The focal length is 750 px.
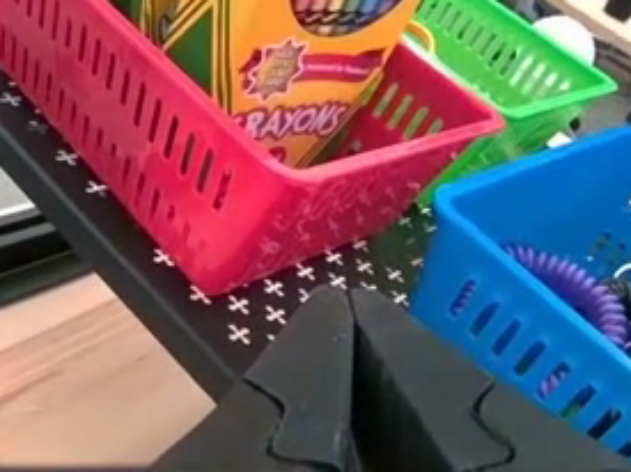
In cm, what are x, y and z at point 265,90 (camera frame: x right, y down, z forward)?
(-1.4, -4.1, 20.9)

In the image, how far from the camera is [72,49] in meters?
0.20

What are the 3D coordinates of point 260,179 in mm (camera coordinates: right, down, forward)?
(-13, -13, 168)

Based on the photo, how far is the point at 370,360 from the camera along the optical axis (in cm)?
8.5

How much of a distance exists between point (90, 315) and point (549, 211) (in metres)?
0.22

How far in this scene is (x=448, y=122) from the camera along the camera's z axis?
0.819 feet

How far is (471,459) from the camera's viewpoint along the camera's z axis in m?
0.06

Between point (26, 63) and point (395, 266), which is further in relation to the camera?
point (395, 266)

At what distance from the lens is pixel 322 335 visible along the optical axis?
8.7 cm

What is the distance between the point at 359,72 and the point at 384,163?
5.9cm

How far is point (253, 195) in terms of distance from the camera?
0.564 ft

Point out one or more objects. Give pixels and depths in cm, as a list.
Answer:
- baskets (258,223): 17.8 cm

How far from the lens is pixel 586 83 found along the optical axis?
1.089 ft

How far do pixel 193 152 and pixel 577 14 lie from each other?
1.75 metres

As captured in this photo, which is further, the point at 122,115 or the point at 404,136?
the point at 404,136

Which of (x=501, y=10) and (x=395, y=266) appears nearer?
(x=395, y=266)

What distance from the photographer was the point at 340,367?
7.9 centimetres

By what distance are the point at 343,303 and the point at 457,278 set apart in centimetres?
9.2
